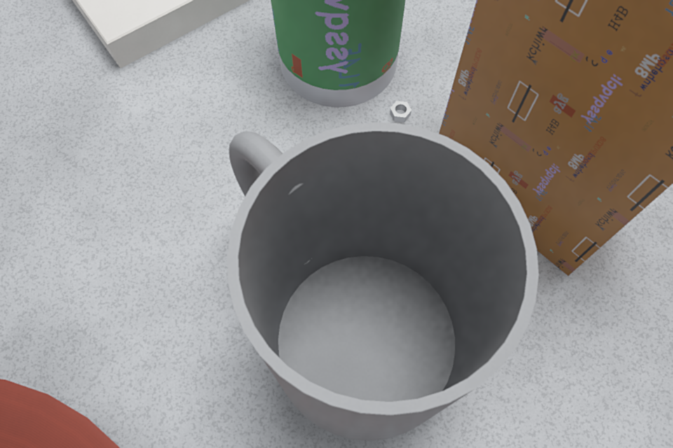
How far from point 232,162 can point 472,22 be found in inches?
3.89

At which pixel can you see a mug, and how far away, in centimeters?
(378, 272), 26.4 centimeters

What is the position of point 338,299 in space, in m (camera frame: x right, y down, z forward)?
(0.001, 0.034, 0.259)

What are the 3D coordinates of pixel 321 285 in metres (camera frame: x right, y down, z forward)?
(-0.007, 0.028, 0.261)

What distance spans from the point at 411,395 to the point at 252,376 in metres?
0.069

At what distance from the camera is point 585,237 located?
9.28 inches

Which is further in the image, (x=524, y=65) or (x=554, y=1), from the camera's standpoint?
(x=524, y=65)

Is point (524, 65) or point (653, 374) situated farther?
point (653, 374)

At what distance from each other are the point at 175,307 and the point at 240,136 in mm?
106

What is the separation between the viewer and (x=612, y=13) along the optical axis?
157 mm

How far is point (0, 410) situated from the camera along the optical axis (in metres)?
0.230

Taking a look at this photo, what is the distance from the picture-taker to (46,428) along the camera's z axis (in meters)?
0.227

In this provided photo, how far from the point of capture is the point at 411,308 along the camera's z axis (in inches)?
10.11

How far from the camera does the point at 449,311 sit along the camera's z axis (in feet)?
0.830

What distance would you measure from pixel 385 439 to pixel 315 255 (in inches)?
3.23

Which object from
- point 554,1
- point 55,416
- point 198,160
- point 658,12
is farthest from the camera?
point 198,160

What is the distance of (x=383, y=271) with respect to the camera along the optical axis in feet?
0.866

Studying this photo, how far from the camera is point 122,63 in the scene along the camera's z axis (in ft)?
1.032
